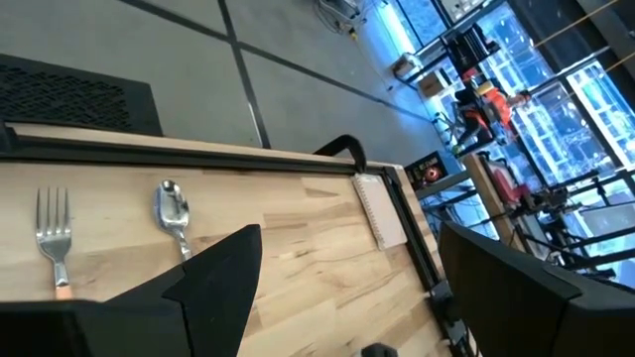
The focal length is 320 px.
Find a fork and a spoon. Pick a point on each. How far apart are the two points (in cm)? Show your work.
Fork: at (52, 231), depth ≈ 29.6 cm
Spoon: at (171, 206), depth ≈ 37.5 cm
Difference across the image ≈ 7.7 cm
Depth difference = 37.5 - 29.6 = 7.9 cm
Straight-line distance = √(difference across the image² + depth difference²) = √(7.7² + 7.9²) = 11.0 cm
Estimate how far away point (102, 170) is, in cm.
35.4
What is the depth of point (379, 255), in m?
0.689
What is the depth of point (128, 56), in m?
1.513
